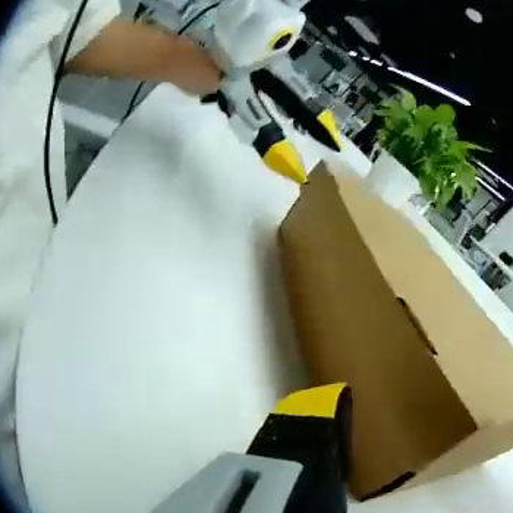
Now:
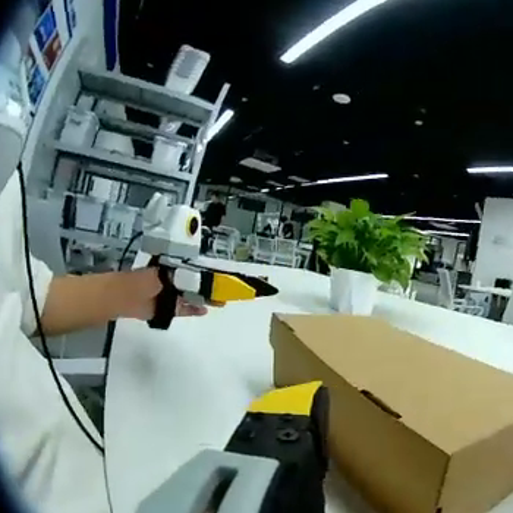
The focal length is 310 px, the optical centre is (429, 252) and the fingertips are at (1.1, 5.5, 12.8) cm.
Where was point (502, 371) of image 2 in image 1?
[509, 344]
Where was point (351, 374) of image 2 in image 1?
[389, 273]
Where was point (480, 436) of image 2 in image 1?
[503, 417]
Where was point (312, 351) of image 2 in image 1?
[354, 221]
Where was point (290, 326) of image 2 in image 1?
[337, 184]
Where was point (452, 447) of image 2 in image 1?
[478, 419]
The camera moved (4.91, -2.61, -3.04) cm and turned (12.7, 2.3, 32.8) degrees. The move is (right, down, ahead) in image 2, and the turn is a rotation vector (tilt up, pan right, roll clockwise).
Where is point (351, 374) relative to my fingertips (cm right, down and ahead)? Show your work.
Same point in image 1: (389, 273)
Lens distortion: too large to triangulate
Depth ≈ 21.3 cm
Right of the camera ≈ -5.9 cm
Down from the camera ≈ 9.1 cm
From the fingertips = (right, down, depth) - fingertips = (-5.9, 9.1, 21.3) - (1.1, 5.5, 12.8) = (-7.0, 3.6, 8.5) cm
Is that point where the fingertips would close? no
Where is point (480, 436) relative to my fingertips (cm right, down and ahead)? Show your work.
Same point in image 1: (503, 417)
Lens distortion: too large to triangulate
Depth ≈ 14.9 cm
Right of the camera ≈ 2.8 cm
Down from the camera ≈ 10.3 cm
From the fingertips = (right, down, depth) - fingertips = (2.8, 10.3, 14.9) - (1.1, 5.5, 12.8) = (1.7, 4.8, 2.1) cm
Is that point where the fingertips would close? no
